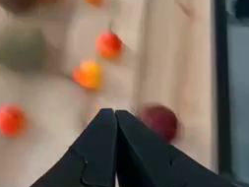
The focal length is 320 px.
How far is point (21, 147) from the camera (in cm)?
34.8
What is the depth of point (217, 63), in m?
0.399
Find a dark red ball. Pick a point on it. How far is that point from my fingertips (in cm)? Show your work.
Where the fingertips would meet: pixel (111, 128), depth ≈ 11.0 cm
Dark red ball: pixel (161, 121), depth ≈ 32.2 cm
Forward = object depth - fingertip depth = 32.2 - 11.0 = 21.2 cm
Right of the fingertips ≈ 7.1 cm
Down from the fingertips ≈ 3.1 cm
Total distance = √(forward² + right² + down²) = √(21.2² + 7.1² + 3.1²) = 22.6 cm
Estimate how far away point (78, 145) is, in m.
0.076
